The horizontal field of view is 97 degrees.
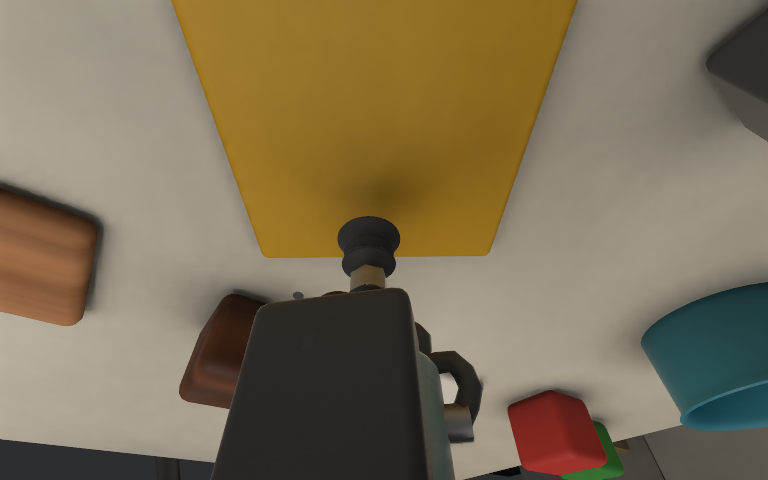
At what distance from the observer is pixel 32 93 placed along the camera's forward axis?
12.2 cm

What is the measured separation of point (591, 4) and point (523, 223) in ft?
0.31

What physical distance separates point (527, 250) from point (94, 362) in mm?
334

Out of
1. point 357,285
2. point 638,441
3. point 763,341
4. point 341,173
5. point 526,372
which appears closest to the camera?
point 357,285

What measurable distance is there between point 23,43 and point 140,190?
60mm

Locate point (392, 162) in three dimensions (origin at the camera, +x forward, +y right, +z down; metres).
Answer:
(0.137, 0.003, -0.031)

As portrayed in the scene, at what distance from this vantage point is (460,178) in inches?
5.63

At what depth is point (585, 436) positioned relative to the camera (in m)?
0.31

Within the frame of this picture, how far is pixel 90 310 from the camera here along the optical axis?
21.9 cm

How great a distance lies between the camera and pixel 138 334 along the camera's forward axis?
24.2 cm

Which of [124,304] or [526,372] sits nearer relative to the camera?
[124,304]

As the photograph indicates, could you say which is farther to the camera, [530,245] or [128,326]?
[128,326]

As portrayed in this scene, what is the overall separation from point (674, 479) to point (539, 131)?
3079 millimetres

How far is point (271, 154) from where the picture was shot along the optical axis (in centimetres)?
13.3

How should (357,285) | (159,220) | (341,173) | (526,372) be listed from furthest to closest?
(526,372) → (159,220) → (341,173) → (357,285)

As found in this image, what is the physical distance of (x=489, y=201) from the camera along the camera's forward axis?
0.15 meters

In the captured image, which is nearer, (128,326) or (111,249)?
(111,249)

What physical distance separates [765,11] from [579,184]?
0.07 meters

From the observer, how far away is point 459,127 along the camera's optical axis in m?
0.13

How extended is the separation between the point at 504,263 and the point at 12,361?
376 mm

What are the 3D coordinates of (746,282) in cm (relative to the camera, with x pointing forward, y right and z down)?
(21.5, 22.9, 2.7)

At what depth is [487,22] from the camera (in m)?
0.10

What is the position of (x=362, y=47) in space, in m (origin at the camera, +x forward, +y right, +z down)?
(0.107, -0.007, -0.060)
